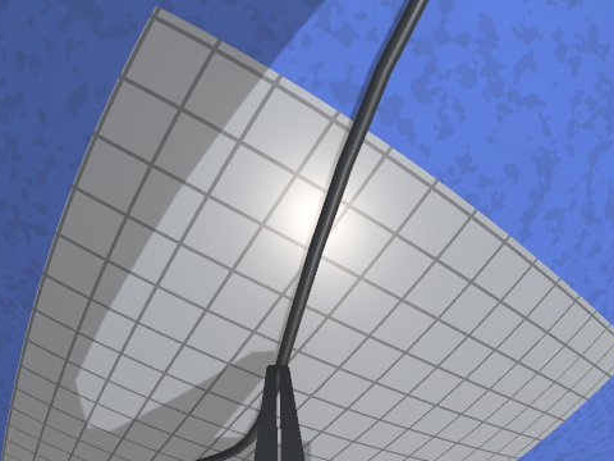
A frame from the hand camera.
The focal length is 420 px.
What's the z-distance of the spot at (x=261, y=383) from the camera?
1: 15.1 centimetres
2: 8.4 centimetres
Answer:
1
Camera-wise, the spot at (x=233, y=243) or the spot at (x=319, y=351), which is closer?
1: the spot at (x=319, y=351)
2: the spot at (x=233, y=243)
Answer:
2
Which one is closer up, the spot at (x=608, y=309) or the spot at (x=274, y=50)?
1: the spot at (x=608, y=309)
2: the spot at (x=274, y=50)
Answer:
2
Under 30 centimetres from the camera, the spot at (x=447, y=177)?
1: No
2: Yes
Answer:
2
Distance of the spot at (x=366, y=104) from the lens?
1: 22.3 centimetres
2: 10.4 centimetres
Answer:
2
